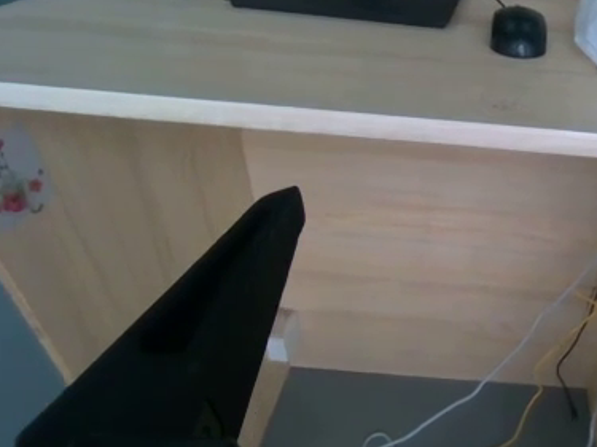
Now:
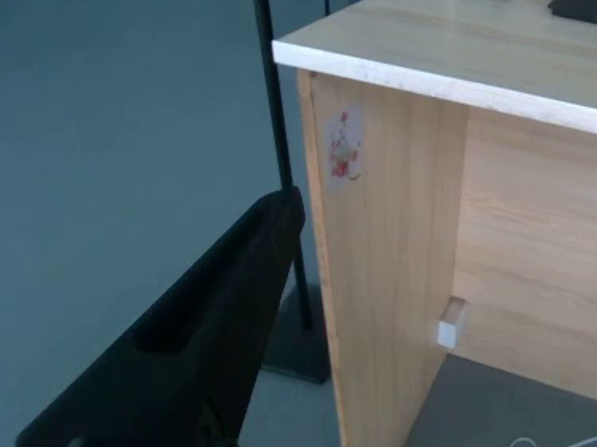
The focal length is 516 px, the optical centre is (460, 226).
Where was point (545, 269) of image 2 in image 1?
[359, 263]
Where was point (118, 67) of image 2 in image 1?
out of view
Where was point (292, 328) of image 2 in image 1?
hidden
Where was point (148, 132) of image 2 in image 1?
out of view
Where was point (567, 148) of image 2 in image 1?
[344, 140]
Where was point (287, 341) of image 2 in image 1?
hidden
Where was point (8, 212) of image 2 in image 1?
out of view
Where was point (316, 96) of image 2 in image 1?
out of view
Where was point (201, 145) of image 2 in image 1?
out of view
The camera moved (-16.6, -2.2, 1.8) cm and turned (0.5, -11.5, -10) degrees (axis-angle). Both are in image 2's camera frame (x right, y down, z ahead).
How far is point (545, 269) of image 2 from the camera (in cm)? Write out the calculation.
Match in image 1: (359, 263)
Lens distortion: small
With the camera's turn undone = (359, 263) rotated by (-0.5, 11.5, 10) degrees = (458, 258)
Parallax in x = 458 - 545 = -87 px
Pixels from centre = 458 - 460 = -2 px
Depth = (focal length · move right - pixels from centre · move ahead) / parallax = (516 · (-16.6) - (-2) · 1.8) / (-87) = (-8565.6 - (-3.6)) / (-87) = -8562 / (-87) = 98.4 cm
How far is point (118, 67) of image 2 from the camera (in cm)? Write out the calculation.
Match in image 1: out of view, so can't triangulate
Depth by eye ≈ 217.0 cm
